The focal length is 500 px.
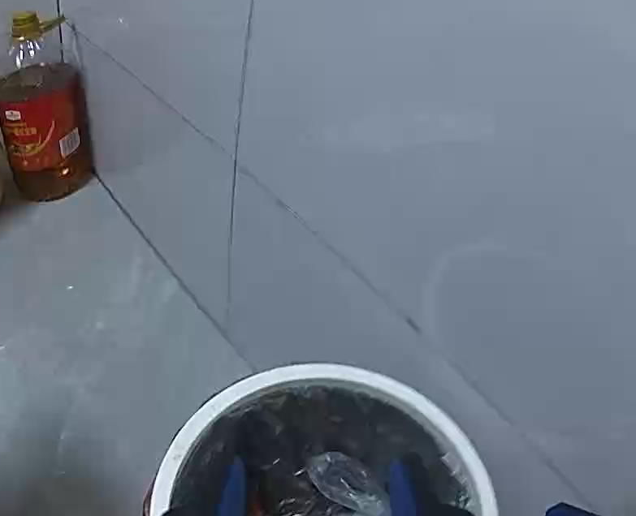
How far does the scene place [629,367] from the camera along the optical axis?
24.3cm

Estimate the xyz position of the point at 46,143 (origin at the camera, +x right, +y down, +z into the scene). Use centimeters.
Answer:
(-46.9, -21.7, 76.7)

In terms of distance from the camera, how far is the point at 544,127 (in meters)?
0.236

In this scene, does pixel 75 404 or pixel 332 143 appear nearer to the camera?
pixel 332 143

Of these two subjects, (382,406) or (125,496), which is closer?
(382,406)

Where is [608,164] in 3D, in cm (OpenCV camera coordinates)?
(14.3, -5.2, 21.5)

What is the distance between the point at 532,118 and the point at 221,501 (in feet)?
0.769

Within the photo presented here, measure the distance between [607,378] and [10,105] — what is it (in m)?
0.881

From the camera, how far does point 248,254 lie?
55.1cm

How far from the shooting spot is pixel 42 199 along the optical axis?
842 mm

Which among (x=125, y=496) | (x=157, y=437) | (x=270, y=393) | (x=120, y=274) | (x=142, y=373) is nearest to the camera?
(x=270, y=393)

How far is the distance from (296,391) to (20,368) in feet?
1.548

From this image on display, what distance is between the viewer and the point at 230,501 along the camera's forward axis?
0.099m

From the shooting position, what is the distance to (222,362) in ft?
2.219

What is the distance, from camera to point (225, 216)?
558mm

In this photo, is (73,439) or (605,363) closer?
(605,363)

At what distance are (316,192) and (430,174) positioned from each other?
0.124 m

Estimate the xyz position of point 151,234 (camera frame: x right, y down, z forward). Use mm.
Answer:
(-271, -43, 786)

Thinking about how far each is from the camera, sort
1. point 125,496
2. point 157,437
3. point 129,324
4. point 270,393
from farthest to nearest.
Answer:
1. point 129,324
2. point 157,437
3. point 125,496
4. point 270,393

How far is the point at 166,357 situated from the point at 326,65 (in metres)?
0.480

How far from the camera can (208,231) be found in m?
0.608

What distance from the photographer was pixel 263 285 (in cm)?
55.2

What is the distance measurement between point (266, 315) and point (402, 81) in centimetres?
35.0
